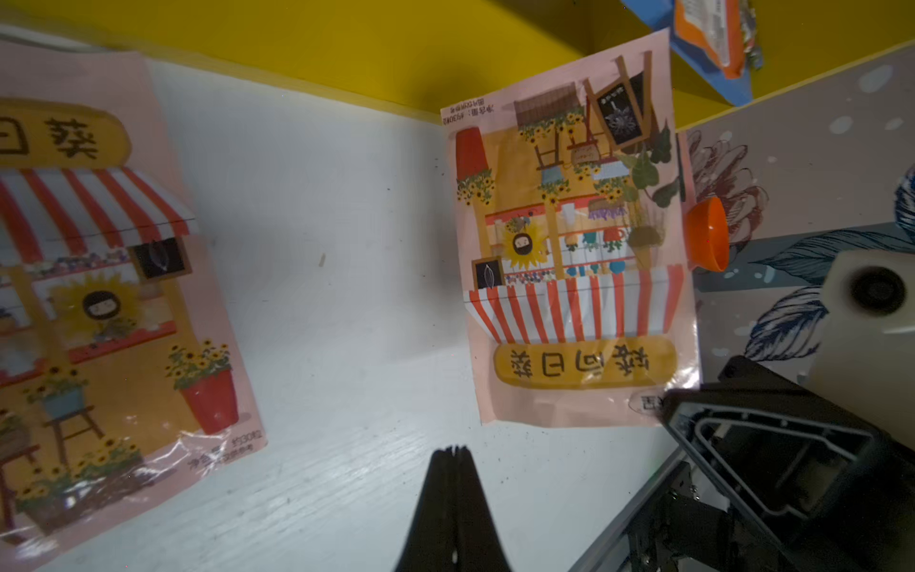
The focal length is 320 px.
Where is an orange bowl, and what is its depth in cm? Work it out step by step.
Position in the image: (706, 221)
Edge pixels: (702, 202), (710, 270)
Apparent size = √((710 − 702)² + (270 − 202)²) = 68 px
True size ≈ 10.0 cm
Depth = focal length × true size ÷ apparent size = 320 × 10.0 ÷ 68 = 47.1 cm
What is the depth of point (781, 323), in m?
0.570
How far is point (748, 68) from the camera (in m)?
0.275
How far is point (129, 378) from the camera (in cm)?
13.2
